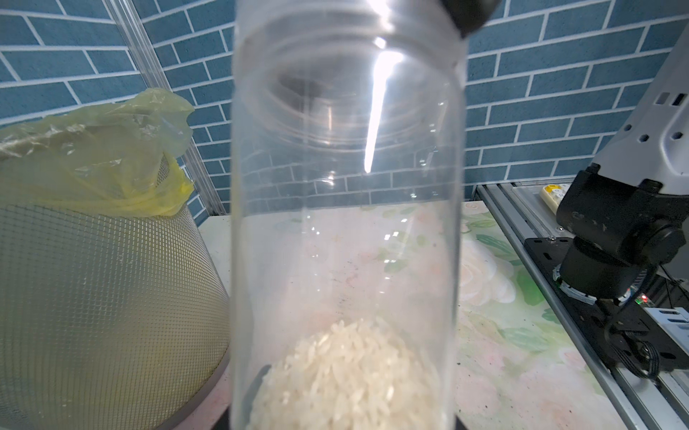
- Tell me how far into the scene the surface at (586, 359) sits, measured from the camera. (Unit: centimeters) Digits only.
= 26.4
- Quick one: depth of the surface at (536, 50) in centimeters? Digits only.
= 43.8
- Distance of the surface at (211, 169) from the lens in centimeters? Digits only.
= 67.5
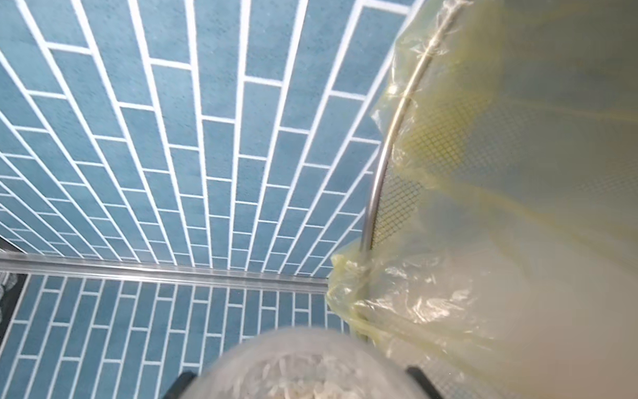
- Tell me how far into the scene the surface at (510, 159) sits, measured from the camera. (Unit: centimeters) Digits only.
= 19.8
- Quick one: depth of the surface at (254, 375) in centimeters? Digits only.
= 9.1
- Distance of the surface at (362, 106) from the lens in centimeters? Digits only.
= 35.1
